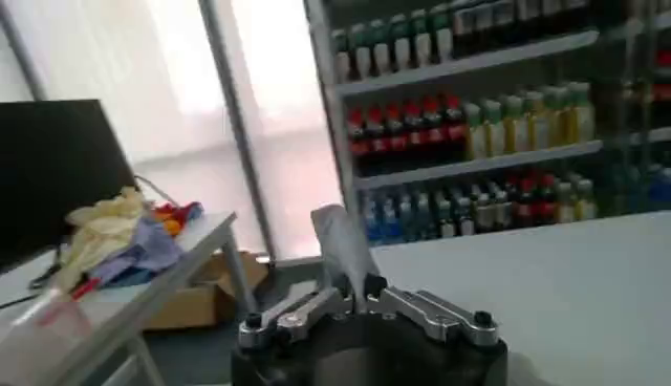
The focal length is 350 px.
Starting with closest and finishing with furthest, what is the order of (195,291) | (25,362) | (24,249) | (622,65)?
(25,362) < (24,249) < (622,65) < (195,291)

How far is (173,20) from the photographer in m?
1.87

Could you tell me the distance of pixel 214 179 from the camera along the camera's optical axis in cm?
213.7

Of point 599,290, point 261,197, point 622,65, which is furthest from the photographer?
point 261,197

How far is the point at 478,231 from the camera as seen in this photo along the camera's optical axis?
1.36 meters

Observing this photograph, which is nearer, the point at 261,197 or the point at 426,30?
the point at 426,30

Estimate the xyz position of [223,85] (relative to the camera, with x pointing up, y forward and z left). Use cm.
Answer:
(61.7, 190.3, 62.1)

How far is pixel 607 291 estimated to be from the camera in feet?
1.32

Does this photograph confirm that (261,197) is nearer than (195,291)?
No

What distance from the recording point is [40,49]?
2003 millimetres

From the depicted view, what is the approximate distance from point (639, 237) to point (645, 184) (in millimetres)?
862

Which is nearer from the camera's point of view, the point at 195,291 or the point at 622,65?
the point at 622,65

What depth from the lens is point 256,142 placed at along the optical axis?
2022 mm

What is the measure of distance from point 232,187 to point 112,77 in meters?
0.93

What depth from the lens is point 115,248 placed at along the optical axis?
71.1 cm

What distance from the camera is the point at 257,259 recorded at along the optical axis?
226.8 cm

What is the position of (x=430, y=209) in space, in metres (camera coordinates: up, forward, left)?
(-0.048, 1.396, -0.379)

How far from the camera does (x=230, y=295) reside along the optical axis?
188.0 centimetres

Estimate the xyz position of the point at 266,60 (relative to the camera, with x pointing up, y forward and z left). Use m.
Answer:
(0.743, 1.871, 0.378)

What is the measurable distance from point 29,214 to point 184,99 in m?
1.42

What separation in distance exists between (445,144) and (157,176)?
1769 millimetres

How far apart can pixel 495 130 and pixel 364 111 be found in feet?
1.66

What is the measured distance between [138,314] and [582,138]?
1.44 meters
